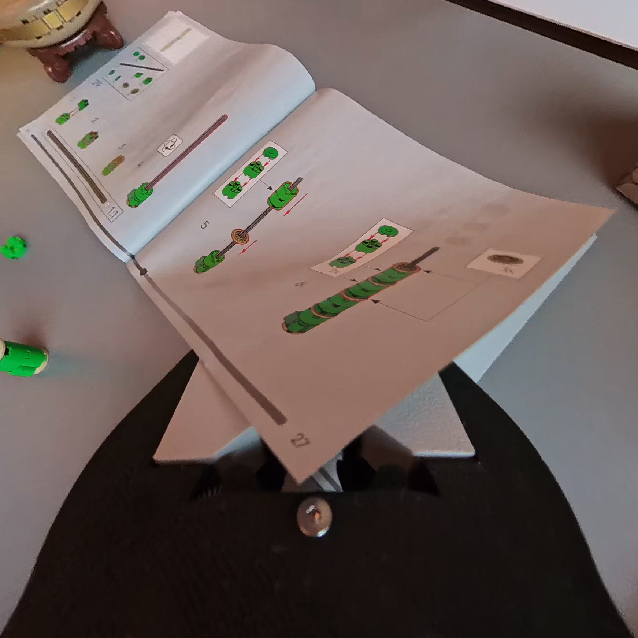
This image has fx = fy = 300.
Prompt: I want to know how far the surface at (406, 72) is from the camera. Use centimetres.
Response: 19.5 cm.

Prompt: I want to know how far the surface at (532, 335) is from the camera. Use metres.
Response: 0.135 m from the camera.

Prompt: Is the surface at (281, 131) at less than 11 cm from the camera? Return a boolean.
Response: false

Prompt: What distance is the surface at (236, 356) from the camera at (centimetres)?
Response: Close to 9.2 cm.

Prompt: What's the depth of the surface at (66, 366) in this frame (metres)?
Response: It's 0.173 m away.

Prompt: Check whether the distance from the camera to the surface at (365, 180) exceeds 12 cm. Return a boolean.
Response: true

